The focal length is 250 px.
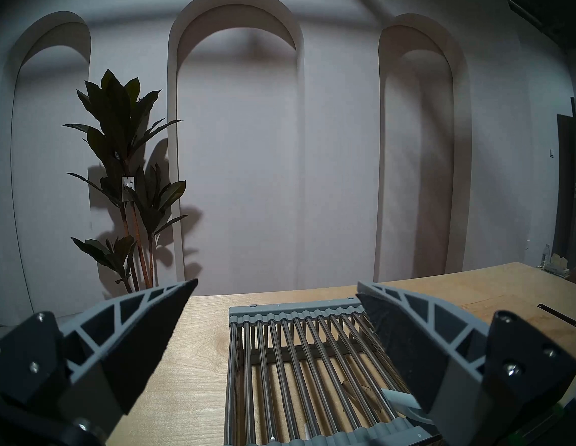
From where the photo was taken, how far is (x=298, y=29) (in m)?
1.36

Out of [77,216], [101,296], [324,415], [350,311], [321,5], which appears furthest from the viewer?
[101,296]

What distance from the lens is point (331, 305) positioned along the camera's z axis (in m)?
0.35

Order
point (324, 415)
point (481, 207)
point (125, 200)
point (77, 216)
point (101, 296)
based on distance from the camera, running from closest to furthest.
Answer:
point (324, 415) → point (125, 200) → point (77, 216) → point (101, 296) → point (481, 207)

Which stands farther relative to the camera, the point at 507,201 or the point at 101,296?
the point at 507,201

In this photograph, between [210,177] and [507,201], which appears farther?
[507,201]

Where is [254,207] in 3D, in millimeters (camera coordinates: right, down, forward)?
(-224, -103, 1649)

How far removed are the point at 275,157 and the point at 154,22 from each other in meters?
1.09

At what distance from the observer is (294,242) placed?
1.74 metres

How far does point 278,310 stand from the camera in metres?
0.34

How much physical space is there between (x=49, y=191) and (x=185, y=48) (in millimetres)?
1322

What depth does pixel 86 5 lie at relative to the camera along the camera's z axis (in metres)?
1.04

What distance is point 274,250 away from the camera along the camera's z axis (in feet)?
5.66

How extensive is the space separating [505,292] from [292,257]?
52.29 inches

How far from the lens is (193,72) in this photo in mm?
1432

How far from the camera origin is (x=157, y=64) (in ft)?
3.98

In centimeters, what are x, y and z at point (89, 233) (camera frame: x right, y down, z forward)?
(-131.3, 7.6, 144.7)

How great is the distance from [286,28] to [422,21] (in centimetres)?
102.3

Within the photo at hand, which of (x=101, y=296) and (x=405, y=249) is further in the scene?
(x=405, y=249)

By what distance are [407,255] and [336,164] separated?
99.6cm

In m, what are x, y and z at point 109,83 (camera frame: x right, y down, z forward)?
(-0.768, -0.604, 0.897)

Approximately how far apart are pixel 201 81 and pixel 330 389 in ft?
5.63

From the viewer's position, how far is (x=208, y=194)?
1585 millimetres
